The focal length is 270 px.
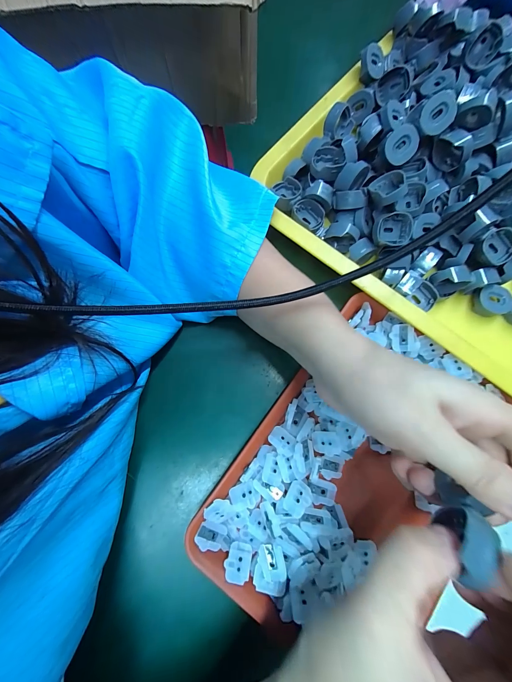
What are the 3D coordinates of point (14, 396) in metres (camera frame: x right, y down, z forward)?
(-0.127, 0.029, 0.140)

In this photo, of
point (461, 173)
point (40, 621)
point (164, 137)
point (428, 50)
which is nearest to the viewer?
point (40, 621)

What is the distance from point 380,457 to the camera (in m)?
0.208

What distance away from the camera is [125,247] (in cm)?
19.3

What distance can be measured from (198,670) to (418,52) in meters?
0.534

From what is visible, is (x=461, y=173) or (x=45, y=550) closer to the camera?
(x=45, y=550)

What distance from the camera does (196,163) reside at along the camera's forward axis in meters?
0.192

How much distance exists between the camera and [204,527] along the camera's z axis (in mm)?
181

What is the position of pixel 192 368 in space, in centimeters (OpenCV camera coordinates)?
(-5.7, 2.5, 23.5)

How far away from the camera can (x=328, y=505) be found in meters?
0.196

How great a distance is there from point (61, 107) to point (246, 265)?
0.137 meters

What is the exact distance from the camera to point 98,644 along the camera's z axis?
0.178 meters

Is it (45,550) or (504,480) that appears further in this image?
(45,550)

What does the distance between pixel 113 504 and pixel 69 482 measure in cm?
5.5

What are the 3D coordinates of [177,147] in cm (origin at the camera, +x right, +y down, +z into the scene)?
(-5.9, -14.3, 19.8)

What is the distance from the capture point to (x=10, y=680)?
125mm

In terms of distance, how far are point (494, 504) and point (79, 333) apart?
0.744 feet

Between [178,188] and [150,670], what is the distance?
33.2cm

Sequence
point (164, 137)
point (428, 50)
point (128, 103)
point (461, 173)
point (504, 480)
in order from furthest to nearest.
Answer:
point (428, 50)
point (461, 173)
point (164, 137)
point (128, 103)
point (504, 480)

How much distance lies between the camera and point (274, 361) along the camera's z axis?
23.6cm

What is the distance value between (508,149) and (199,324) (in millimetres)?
302

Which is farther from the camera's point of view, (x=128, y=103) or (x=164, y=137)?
(x=164, y=137)

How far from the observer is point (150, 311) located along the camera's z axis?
14.4 cm
